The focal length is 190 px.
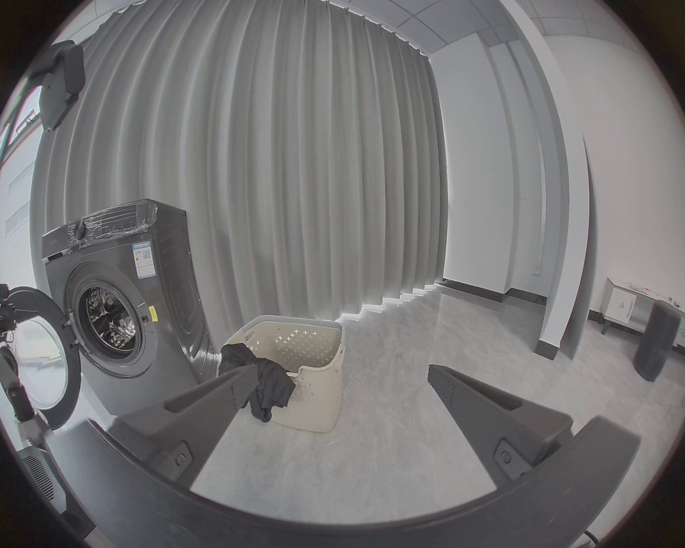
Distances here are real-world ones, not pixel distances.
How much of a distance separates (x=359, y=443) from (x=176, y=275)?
915mm

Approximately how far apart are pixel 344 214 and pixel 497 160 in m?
1.624

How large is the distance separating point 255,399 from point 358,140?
1.488 m

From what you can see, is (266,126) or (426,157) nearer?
(266,126)

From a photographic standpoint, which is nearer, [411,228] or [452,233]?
[411,228]

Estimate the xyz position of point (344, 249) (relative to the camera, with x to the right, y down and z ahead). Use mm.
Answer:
(8, -169, 1295)

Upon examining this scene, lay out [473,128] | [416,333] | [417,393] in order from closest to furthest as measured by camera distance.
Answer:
1. [417,393]
2. [416,333]
3. [473,128]

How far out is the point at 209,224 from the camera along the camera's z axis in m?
0.845

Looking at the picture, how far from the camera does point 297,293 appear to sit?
1177 millimetres

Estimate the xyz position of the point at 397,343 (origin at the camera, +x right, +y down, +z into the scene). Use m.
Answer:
(0.341, 0.434, 1.084)

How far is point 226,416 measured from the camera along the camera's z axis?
0.203ft

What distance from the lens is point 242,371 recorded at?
0.085 m

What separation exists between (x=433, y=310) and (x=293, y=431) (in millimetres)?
1384

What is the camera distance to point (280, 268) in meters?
1.068

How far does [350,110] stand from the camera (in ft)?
3.391

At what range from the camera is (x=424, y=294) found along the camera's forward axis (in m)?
1.861

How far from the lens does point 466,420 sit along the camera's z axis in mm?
63

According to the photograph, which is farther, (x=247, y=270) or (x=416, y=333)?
(x=416, y=333)

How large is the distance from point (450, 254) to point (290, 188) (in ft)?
6.015

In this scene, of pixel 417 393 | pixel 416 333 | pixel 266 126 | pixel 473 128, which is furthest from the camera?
pixel 473 128

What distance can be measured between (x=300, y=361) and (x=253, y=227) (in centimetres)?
76.1

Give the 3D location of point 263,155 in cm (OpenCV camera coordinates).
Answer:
(-44.0, -65.1, 86.5)

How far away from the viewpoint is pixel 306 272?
113.6 centimetres
